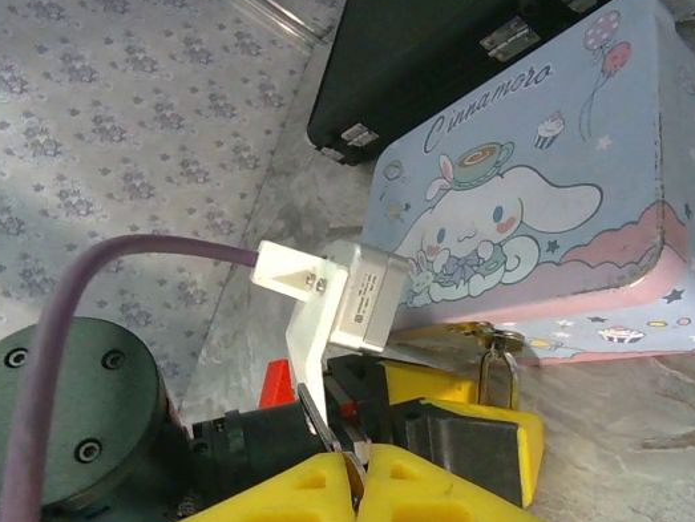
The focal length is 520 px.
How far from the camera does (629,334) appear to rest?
200 millimetres

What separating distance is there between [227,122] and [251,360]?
42.5cm

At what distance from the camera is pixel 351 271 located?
197 mm

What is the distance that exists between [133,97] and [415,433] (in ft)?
2.38

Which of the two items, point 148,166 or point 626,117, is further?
point 148,166

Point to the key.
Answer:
(314,409)

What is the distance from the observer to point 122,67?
753 millimetres

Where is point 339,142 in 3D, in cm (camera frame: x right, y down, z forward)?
(-0.7, -11.0, 48.9)

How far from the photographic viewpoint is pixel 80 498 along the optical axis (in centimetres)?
12.2

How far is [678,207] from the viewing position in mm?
168

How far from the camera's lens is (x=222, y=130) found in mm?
823

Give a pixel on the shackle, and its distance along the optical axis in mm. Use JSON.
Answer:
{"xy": [502, 367], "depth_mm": 242}

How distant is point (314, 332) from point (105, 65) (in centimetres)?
70.5

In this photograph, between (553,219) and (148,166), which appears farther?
(148,166)

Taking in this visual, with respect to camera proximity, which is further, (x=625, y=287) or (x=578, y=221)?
(x=578, y=221)

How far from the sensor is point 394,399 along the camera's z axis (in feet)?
0.84

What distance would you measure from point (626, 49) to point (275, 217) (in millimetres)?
540

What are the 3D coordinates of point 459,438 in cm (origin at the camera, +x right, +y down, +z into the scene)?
(4.1, 6.6, 18.9)

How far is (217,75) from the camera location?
2.702 feet

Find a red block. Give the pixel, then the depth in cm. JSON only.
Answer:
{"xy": [274, 383], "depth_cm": 43.8}
